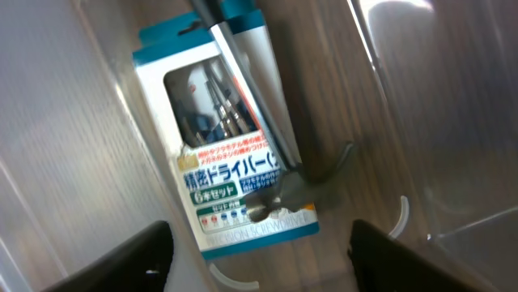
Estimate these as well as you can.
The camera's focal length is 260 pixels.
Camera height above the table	17cm
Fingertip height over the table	9cm
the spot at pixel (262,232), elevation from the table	3cm
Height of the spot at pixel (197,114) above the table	3cm
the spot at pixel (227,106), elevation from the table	3cm
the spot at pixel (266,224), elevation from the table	3cm
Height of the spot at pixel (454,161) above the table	0cm
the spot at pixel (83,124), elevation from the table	0cm
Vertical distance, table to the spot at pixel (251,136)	3cm
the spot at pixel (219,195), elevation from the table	3cm
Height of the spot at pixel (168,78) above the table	3cm
